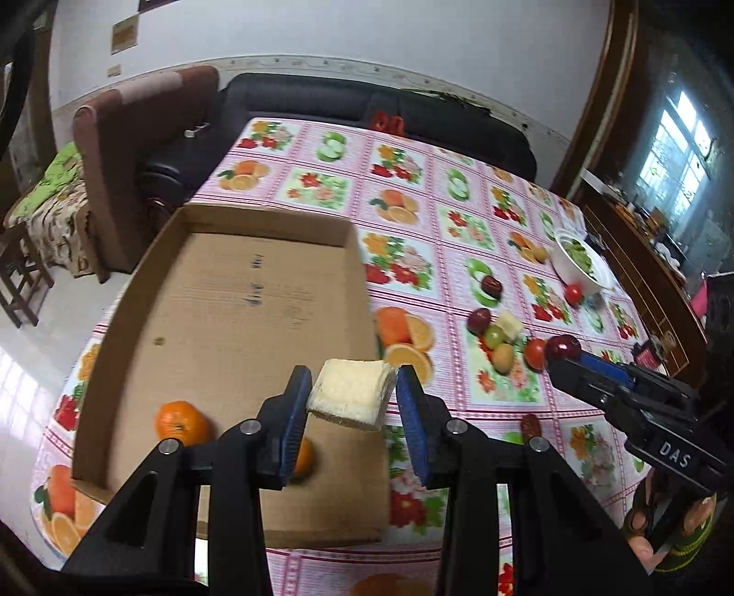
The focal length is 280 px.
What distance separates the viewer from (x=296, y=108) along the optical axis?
3.949 feet

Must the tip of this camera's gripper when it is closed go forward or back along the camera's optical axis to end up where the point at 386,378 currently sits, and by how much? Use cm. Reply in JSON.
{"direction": "back", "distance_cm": 2.3}

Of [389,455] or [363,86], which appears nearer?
[389,455]

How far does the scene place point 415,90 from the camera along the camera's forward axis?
1270mm

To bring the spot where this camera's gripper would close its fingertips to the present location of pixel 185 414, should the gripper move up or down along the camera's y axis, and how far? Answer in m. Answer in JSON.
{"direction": "down", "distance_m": 0.037}

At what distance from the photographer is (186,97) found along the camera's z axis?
1004 millimetres

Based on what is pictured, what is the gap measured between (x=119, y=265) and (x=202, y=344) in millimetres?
1418

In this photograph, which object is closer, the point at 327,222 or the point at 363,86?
the point at 327,222

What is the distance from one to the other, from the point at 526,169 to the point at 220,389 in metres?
1.809

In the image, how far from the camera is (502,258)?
0.391m

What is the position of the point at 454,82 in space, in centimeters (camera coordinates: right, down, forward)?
(60.1, -129.3, 122.1)

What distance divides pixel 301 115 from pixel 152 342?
1443mm

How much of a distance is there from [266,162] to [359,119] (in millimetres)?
1089

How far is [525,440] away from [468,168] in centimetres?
51.9

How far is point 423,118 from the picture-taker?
3.972 ft

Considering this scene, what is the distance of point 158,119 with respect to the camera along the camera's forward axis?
89.4cm

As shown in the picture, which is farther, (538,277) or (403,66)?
(403,66)

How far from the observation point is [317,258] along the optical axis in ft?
1.012

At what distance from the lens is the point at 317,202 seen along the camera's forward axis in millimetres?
383

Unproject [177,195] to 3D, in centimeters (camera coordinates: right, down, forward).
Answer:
(-75.5, -45.5, 98.7)

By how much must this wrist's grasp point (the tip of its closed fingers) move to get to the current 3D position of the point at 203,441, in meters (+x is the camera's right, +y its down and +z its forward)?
(-0.095, 0.055, 0.016)

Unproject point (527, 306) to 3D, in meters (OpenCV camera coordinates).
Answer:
(0.239, 0.008, 0.334)

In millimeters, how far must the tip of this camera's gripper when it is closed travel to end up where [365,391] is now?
28

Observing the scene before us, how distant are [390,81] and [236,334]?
1.691m

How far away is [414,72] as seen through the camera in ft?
3.977

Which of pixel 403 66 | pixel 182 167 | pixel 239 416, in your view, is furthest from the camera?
pixel 403 66

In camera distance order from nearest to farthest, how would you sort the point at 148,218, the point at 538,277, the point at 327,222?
1. the point at 327,222
2. the point at 538,277
3. the point at 148,218
